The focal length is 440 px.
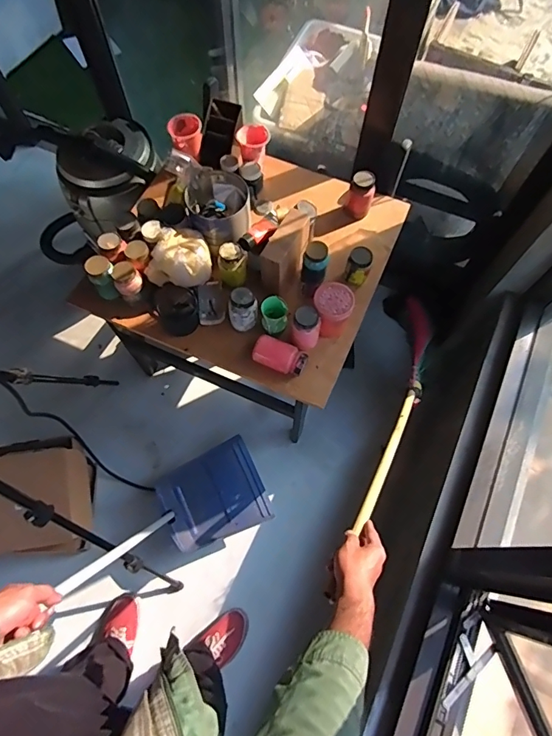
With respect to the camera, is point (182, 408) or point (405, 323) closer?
point (405, 323)

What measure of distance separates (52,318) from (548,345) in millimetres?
1607

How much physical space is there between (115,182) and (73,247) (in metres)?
0.500

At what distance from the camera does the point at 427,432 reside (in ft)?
4.522

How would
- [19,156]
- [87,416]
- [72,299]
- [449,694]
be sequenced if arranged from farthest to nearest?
[19,156] → [87,416] → [72,299] → [449,694]

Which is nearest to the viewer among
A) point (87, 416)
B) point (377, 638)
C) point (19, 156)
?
point (377, 638)

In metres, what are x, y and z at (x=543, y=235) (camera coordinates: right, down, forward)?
(0.639, -0.316, 1.059)

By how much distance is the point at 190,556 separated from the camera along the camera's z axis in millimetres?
1370

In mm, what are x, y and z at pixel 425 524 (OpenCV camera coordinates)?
(359, 377, 1067)

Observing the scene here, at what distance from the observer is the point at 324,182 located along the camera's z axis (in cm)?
124.3

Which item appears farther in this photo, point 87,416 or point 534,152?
point 87,416

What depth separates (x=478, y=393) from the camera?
1150 millimetres

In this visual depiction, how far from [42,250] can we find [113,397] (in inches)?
25.16

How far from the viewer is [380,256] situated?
3.773 feet

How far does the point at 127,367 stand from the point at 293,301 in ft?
2.732

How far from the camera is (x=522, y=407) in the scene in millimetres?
1068

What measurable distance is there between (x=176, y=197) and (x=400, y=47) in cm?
64.2

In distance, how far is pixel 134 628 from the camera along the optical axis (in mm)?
1265

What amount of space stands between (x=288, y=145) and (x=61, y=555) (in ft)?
4.853

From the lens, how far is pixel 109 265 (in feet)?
3.373

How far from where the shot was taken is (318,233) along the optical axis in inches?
46.28

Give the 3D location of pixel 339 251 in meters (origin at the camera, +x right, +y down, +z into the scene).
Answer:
(0.166, -0.304, 1.159)

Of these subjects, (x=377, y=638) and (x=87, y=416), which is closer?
(x=377, y=638)
